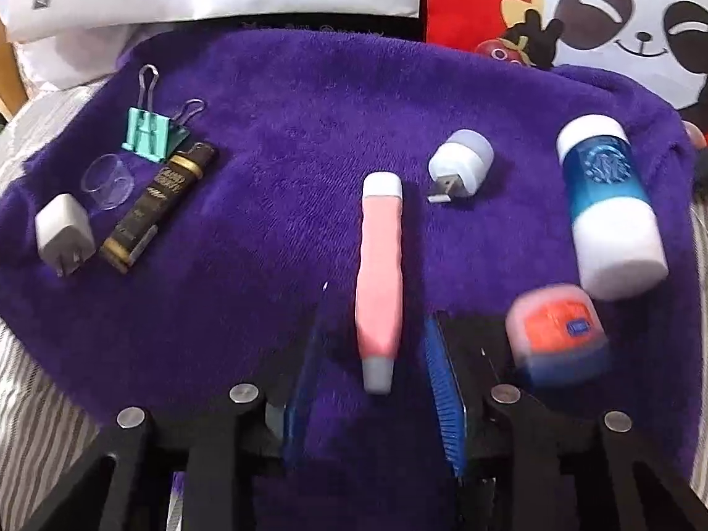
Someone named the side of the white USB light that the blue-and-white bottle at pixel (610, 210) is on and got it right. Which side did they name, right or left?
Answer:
Right.
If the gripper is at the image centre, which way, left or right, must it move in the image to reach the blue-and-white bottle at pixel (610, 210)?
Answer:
Right.
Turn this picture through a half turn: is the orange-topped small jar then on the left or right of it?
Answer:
Left.
